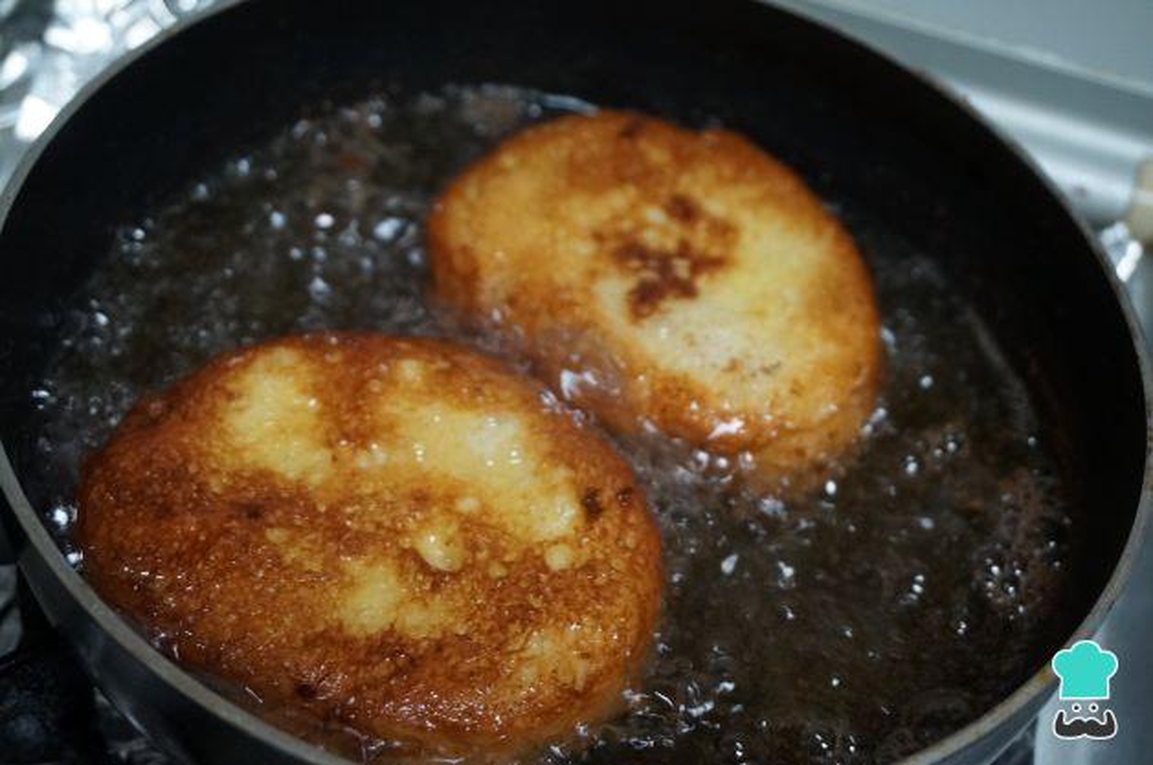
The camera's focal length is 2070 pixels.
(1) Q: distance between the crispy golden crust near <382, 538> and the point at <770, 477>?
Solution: About 0.088 m.
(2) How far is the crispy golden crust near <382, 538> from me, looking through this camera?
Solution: About 0.389 m.
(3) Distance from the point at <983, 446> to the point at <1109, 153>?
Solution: About 0.103 m.
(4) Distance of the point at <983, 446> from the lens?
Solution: About 0.444 m.
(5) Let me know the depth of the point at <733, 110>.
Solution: About 0.495 m.
